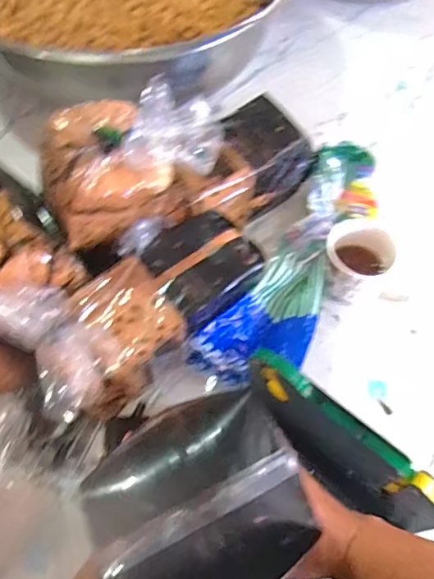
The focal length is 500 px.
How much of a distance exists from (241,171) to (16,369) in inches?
14.23

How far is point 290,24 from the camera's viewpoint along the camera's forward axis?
95.3cm

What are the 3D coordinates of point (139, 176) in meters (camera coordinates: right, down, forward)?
(-0.080, -0.118, 0.517)

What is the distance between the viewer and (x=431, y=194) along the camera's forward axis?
77.2 cm

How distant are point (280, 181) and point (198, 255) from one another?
19.6 centimetres

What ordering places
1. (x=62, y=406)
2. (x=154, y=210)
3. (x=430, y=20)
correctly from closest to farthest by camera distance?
1. (x=62, y=406)
2. (x=154, y=210)
3. (x=430, y=20)

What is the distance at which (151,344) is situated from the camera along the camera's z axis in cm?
53.0

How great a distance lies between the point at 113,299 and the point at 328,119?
514mm

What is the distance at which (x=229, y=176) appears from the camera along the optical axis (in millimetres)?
642

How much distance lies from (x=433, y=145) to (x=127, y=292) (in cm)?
57.3

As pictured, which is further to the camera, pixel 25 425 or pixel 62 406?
pixel 25 425

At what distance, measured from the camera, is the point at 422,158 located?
79.6 cm

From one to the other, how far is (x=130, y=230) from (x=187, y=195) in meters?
0.087

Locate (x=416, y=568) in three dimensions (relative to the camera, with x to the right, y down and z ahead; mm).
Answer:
(146, 204, 378)

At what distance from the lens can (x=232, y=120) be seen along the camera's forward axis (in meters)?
0.670

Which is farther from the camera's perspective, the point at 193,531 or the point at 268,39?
the point at 268,39

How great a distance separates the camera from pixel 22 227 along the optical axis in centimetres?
57.0

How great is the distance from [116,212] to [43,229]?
0.128 metres

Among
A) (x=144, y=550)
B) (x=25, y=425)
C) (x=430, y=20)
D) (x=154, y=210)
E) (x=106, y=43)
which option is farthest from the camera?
(x=430, y=20)

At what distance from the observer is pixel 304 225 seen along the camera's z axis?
69.0 centimetres

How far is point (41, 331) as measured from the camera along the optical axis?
1.667 ft

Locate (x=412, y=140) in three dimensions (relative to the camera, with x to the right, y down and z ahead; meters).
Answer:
(0.322, -0.247, 0.816)

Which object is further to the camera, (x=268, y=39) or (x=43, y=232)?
(x=268, y=39)
